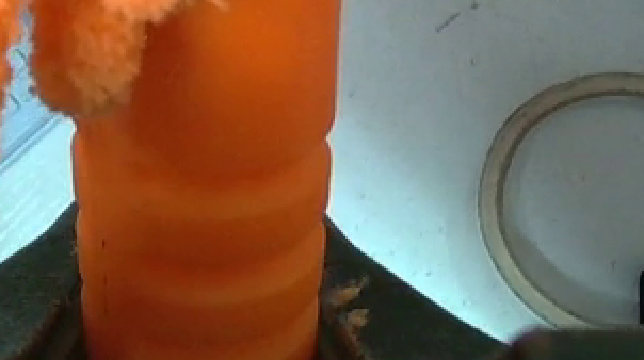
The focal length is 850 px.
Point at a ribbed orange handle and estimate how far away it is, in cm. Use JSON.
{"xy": [203, 182], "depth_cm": 7.5}
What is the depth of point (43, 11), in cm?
6.4
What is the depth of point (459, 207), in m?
0.298
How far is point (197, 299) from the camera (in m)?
0.079
